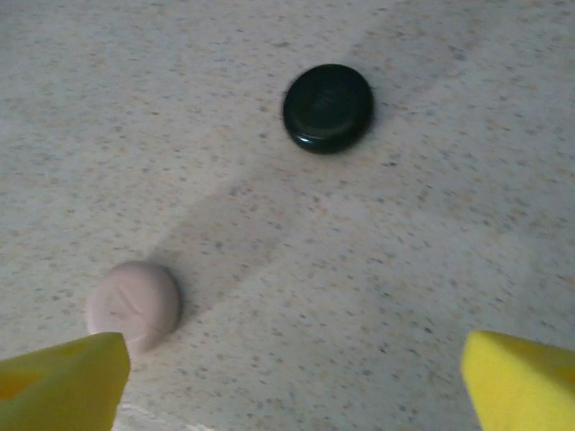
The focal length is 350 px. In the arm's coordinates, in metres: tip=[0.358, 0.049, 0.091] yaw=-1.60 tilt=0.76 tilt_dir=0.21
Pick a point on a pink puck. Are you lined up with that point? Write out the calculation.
Pink puck: pixel (135, 303)
Going straight down, the gripper lands at: (330, 334)
Error right in the image ≈ -0.097 m
Error up in the image ≈ 0.015 m
Image right, in the arm's axes = (cos(yaw), sin(yaw)) = (cos(-1.60), sin(-1.60)) = (-0.029, -1.000)
Image up, in the arm's axes = (-sin(yaw), cos(yaw)) = (1.000, -0.029)
Move = error right × image right + error up × image up = -0.097 × (-0.029, -1.000) + 0.015 × (1.000, -0.029) = (0.018, 0.097) m
Goal = tip + move = (0.358, 0.049) + (0.018, 0.097) = (0.376, 0.146) m
Length of the move = √(0.018² + 0.097²) = 0.099 m
Lined up (within 0.02 m)? 0.099 ≥ 0.02, so no
